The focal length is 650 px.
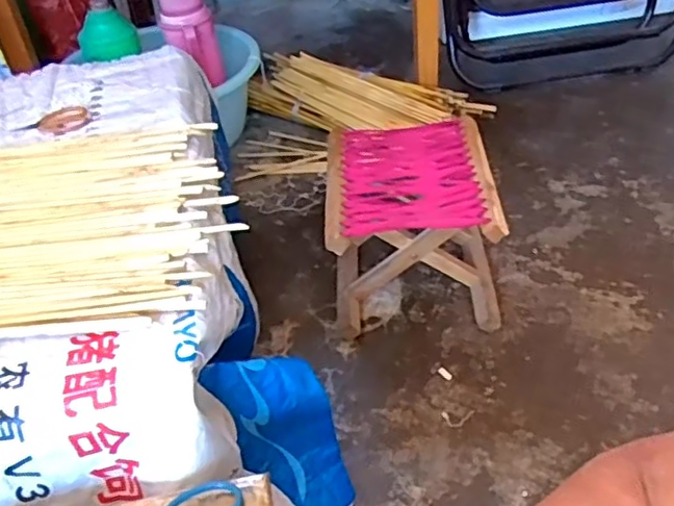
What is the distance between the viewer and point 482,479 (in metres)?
0.864

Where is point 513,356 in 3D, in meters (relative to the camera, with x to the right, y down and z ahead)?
(0.276, 0.162, 1.017)

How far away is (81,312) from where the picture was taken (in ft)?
2.351

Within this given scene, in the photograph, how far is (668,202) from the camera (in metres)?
1.223

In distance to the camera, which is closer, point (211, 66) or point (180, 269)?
point (180, 269)

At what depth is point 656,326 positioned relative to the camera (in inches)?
40.52

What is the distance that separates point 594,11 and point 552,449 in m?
1.328

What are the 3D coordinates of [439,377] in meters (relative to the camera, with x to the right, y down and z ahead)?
(0.156, 0.189, 0.989)

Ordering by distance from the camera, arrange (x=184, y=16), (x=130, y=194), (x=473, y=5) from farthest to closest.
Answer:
(x=473, y=5), (x=184, y=16), (x=130, y=194)

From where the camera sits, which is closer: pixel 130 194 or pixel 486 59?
pixel 130 194

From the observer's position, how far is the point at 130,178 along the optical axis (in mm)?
912

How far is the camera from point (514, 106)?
1.572 meters

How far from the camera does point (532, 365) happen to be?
99.8 cm

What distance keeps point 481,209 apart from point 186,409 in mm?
517

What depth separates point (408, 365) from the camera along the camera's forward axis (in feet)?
3.344

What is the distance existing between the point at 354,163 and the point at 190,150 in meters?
0.264

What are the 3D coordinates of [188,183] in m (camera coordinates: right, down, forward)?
(-0.202, -0.094, 0.888)

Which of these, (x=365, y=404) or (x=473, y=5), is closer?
(x=365, y=404)

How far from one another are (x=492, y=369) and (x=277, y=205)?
588 mm

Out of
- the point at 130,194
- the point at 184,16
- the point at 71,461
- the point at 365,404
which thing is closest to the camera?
the point at 71,461

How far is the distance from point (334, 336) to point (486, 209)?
32.6 cm

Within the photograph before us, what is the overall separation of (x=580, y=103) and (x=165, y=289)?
1.204 metres

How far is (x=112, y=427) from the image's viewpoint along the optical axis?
25.37 inches
